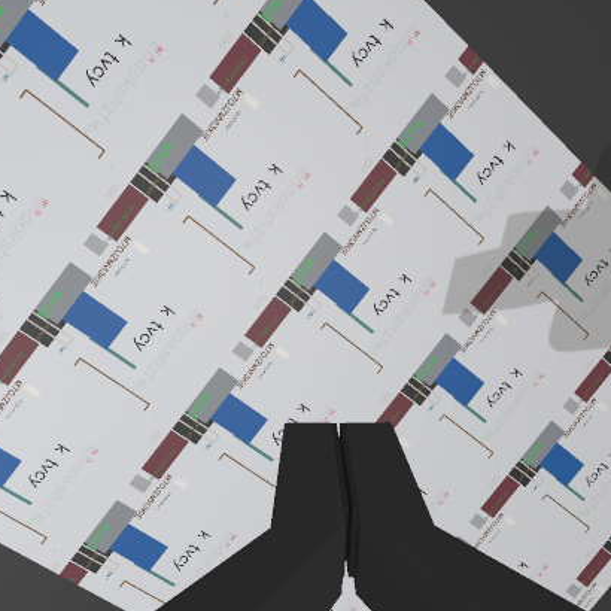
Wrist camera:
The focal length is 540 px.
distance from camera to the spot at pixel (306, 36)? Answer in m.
~0.16m
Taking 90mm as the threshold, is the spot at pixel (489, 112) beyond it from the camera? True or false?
true
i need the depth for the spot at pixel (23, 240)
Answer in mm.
~153mm
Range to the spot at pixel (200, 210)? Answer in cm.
~16cm
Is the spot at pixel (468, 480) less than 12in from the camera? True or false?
true
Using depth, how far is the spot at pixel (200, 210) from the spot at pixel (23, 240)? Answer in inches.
~2in
